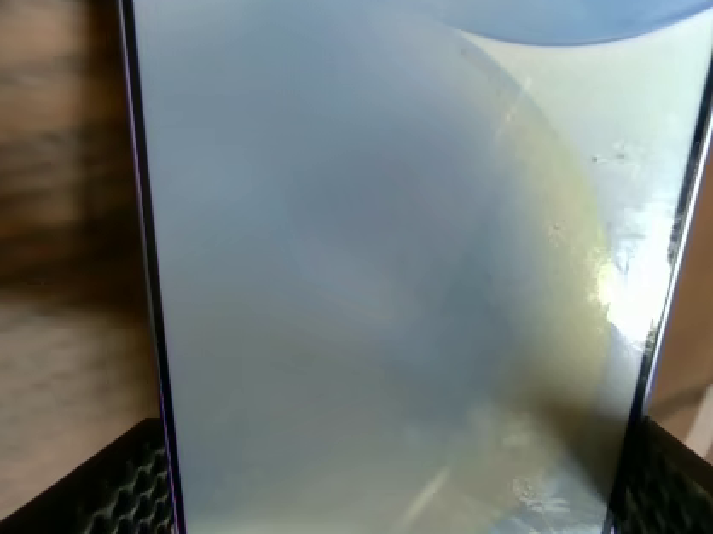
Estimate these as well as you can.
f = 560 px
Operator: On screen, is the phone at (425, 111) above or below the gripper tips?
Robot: above
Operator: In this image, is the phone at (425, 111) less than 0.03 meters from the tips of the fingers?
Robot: no
